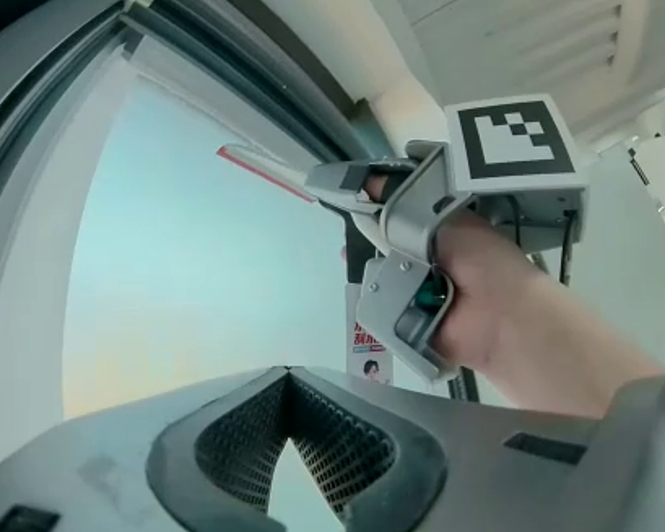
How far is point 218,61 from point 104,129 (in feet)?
0.404

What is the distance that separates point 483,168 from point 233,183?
25.3 cm

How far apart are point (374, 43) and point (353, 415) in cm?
117.7

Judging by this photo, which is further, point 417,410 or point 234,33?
point 234,33

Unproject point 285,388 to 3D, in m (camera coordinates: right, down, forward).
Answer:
(-0.019, 0.052, 0.099)

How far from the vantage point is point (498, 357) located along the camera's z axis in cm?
11.4

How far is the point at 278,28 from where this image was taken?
62.9 cm

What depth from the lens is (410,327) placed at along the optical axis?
135 mm

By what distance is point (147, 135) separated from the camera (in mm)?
174

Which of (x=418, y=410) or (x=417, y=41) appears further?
(x=417, y=41)

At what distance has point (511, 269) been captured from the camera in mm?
113

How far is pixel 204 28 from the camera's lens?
0.492ft

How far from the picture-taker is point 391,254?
14.4 cm

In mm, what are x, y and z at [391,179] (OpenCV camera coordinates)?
(39, -55, 155)

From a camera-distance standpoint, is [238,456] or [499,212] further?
[499,212]

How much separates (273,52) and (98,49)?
18.0 centimetres

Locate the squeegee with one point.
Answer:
(269, 171)

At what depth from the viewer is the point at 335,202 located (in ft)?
0.611
